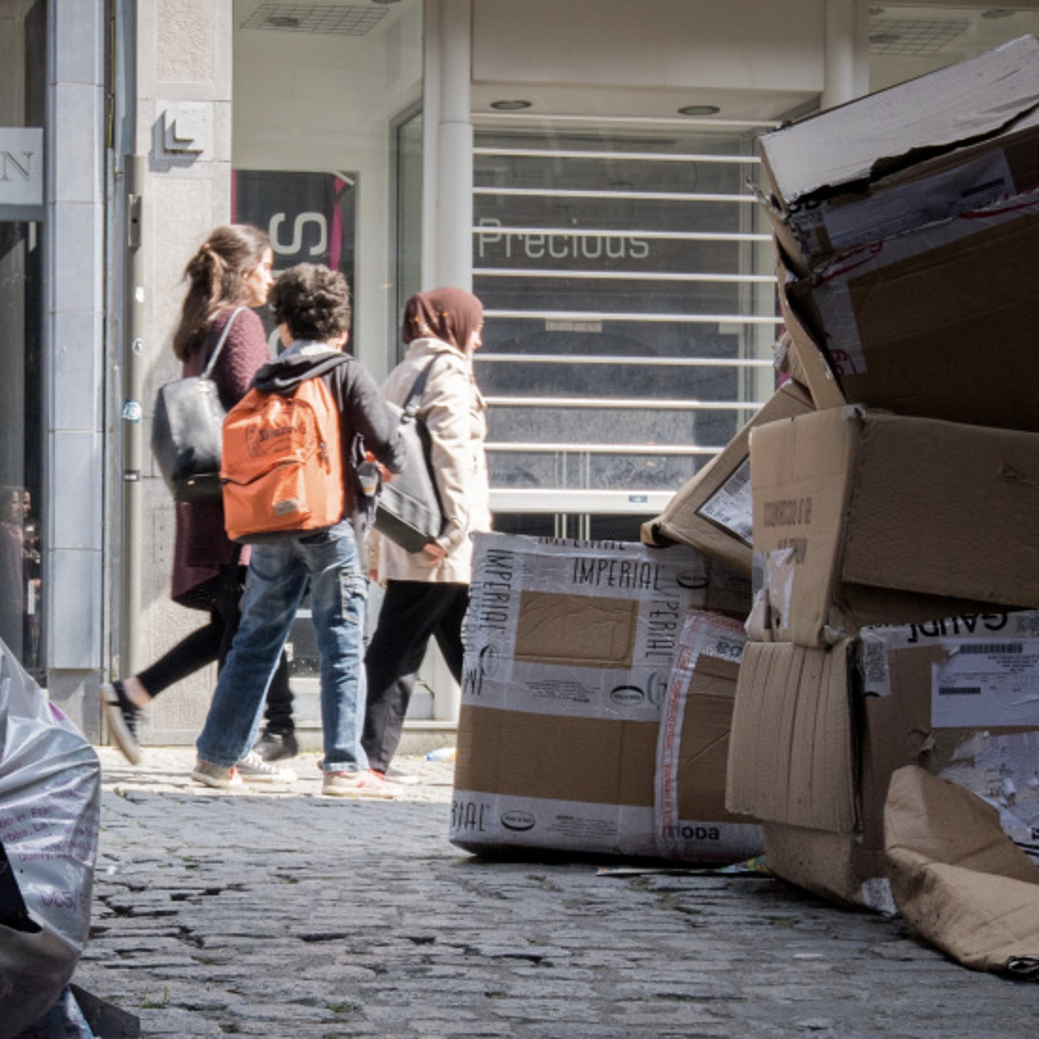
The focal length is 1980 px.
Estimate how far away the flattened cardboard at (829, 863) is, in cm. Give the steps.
Endpoints: (763, 847), (888, 879)
True size ≈ 27.4 cm
Size in the image = √((888 − 763)² + (879 − 847)²) = 129 px
Depth = focal length × true size / size in the image = 1980 × 27.4 / 129 = 420.6 cm
